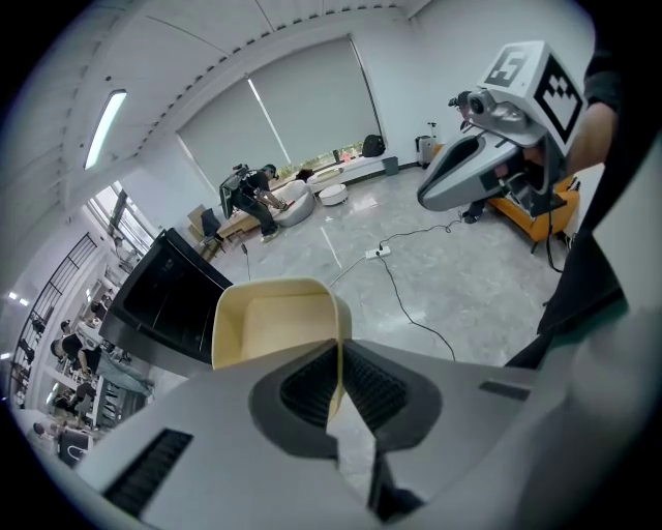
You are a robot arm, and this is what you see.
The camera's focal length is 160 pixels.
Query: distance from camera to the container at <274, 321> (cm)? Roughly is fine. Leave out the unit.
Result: 16
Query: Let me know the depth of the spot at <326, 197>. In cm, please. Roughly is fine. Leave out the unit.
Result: 229
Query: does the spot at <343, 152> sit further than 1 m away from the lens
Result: yep
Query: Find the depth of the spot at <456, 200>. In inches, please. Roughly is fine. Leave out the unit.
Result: 5
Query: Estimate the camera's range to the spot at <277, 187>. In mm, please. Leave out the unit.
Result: 2922
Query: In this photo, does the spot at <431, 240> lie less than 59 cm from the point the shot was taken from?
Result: nope
